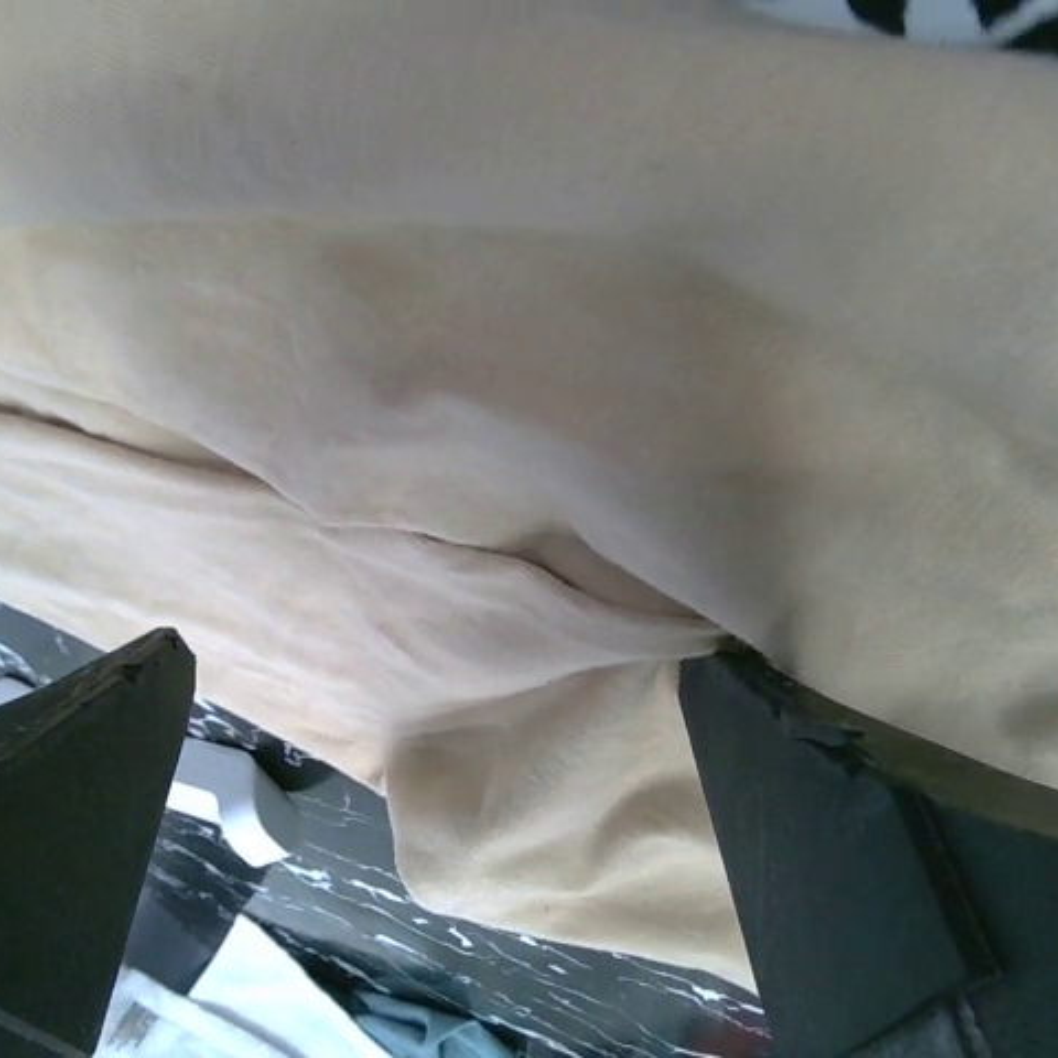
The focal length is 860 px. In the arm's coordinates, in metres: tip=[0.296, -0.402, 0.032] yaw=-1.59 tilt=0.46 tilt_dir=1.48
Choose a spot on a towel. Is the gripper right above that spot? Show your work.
Towel: at (468, 358)
Spot straight below the gripper: (469, 598)
Offset right in the image ≈ -0.003 m
Offset up in the image ≈ 0.050 m
Image right, in the arm's axes = (cos(yaw), sin(yaw)) = (cos(-1.59), sin(-1.59)) = (-0.019, -1.000)
Image up, in the arm's axes = (-sin(yaw), cos(yaw)) = (1.000, -0.019)
Move = offset right × image right + offset up × image up = -0.003 × (-0.019, -1.000) + 0.050 × (1.000, -0.019) = (0.050, 0.002) m
Target = tip + move = (0.296, -0.402) + (0.050, 0.002) = (0.346, -0.400) m
Distance to move = √(0.050² + 0.002²) = 0.050 m
Lined up (within 0.02 m)? 0.050 ≥ 0.02, so no
